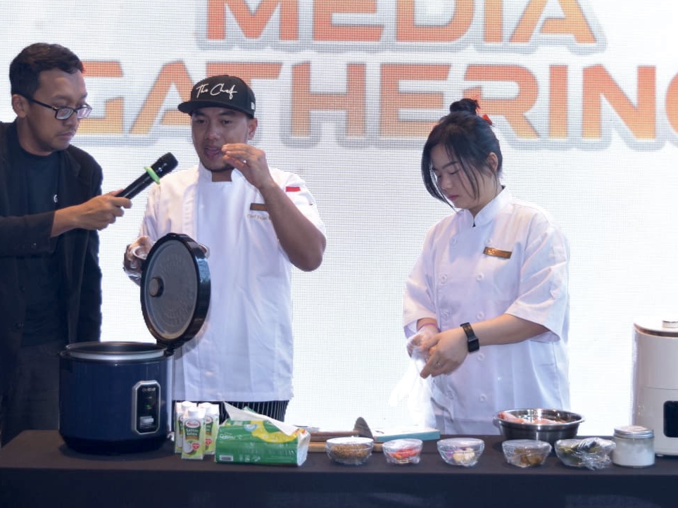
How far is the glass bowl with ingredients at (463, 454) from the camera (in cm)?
208.0
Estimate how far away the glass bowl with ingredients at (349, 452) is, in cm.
207.8
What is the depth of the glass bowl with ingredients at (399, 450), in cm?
209.4
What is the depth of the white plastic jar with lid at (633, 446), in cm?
208.8
